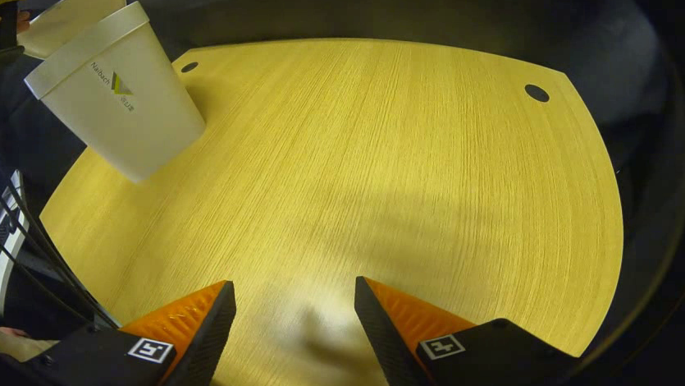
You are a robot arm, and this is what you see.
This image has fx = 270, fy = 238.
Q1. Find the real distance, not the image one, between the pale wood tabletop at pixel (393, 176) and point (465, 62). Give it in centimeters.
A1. 36.1 centimeters

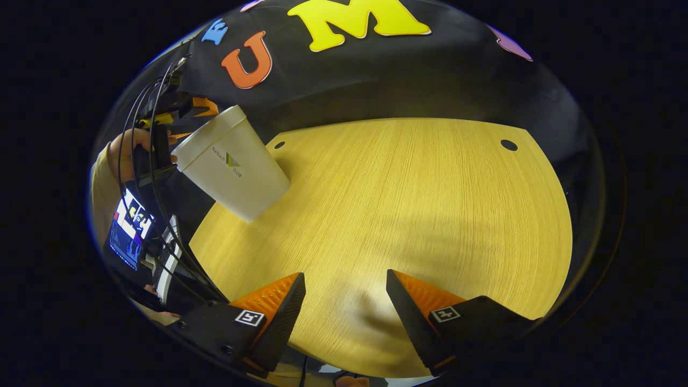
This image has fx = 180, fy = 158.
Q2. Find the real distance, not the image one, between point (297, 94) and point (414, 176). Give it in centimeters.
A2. 53.4 centimeters

